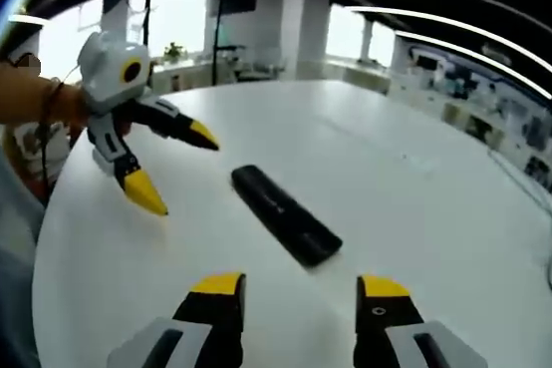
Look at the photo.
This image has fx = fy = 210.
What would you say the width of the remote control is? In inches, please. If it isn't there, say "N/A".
The true width of the remote control is 1.6 inches.
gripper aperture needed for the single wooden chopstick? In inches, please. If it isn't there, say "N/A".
N/A
